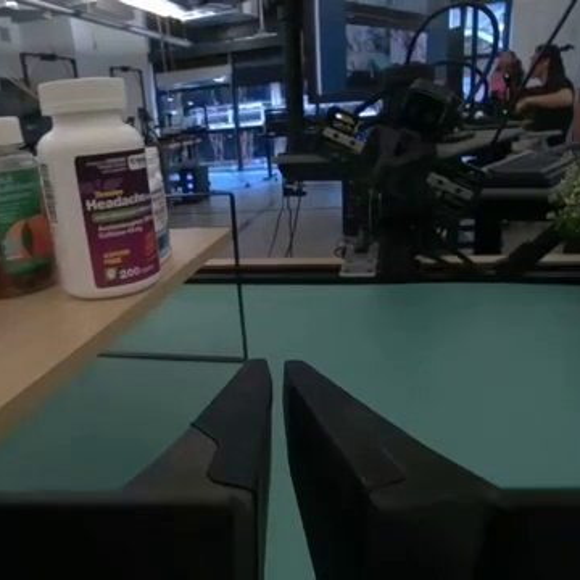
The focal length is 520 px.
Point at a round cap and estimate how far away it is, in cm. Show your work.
Location: (76, 95)
Endpoints: (39, 98), (124, 92)
Apparent size = √((124 - 39)² + (98 - 92)²) = 85 px
Actual size ≈ 4.8 cm
Depth = focal length × actual size / apparent size = 520 × 4.8 / 85 = 29.4 cm
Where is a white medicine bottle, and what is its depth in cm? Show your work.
Location: (91, 153)
Endpoints: (79, 80), (114, 294)
Apparent size = √((114 - 79)² + (294 - 80)²) = 217 px
Actual size ≈ 12.5 cm
Depth = focal length × actual size / apparent size = 520 × 12.5 / 217 = 30.0 cm
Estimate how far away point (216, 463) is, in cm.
6.4
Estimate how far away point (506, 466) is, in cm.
36.2
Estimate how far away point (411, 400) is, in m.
0.453
